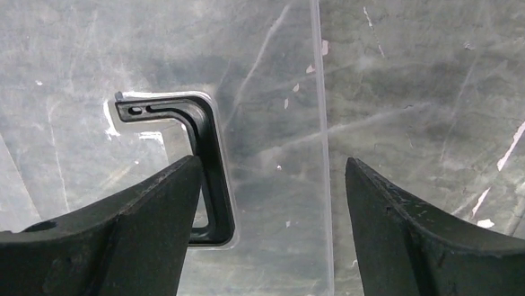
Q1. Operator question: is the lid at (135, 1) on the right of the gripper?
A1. No

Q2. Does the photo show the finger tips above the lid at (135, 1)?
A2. No

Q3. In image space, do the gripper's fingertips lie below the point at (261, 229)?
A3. No

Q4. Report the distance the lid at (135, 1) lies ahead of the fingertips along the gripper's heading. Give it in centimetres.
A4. 5.4

